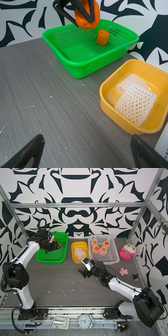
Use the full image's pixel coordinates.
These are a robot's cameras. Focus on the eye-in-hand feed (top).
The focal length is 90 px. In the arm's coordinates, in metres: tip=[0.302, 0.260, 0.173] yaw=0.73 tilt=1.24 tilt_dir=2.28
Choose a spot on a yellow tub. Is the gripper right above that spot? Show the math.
Yellow tub: at (106, 106)
Where the gripper would land: (84, 163)
Offset right in the picture: about 0.048 m
Offset up in the picture: about 0.100 m
Picture right, in the arm's axes = (cos(yaw), sin(yaw)) = (cos(0.73), sin(0.73)) = (0.745, 0.667)
Picture up, in the arm's axes = (-sin(yaw), cos(yaw)) = (-0.667, 0.745)
Move = offset right * picture right + offset up * picture up = 0.048 * (0.745, 0.667) + 0.100 * (-0.667, 0.745) = (-0.031, 0.107) m
Goal = tip + move = (0.302, 0.260) + (-0.031, 0.107) = (0.271, 0.367) m
Length of the move = sqrt((-0.031)^2 + 0.107^2) = 0.111 m
Lined up (within 0.02 m)? 0.111 >= 0.02, so no
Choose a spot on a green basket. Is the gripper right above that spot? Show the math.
Green basket: at (90, 68)
Where the gripper would land: (84, 163)
Offset right in the picture: about 0.009 m
Offset up in the picture: about 0.241 m
Picture right, in the arm's axes = (cos(yaw), sin(yaw)) = (cos(0.73), sin(0.73)) = (0.745, 0.667)
Picture up, in the arm's axes = (-sin(yaw), cos(yaw)) = (-0.667, 0.745)
Move = offset right * picture right + offset up * picture up = 0.009 * (0.745, 0.667) + 0.241 * (-0.667, 0.745) = (-0.154, 0.186) m
Goal = tip + move = (0.302, 0.260) + (-0.154, 0.186) = (0.148, 0.446) m
Length of the move = sqrt((-0.154)^2 + 0.186^2) = 0.241 m
Lined up (within 0.02 m)? 0.241 >= 0.02, so no
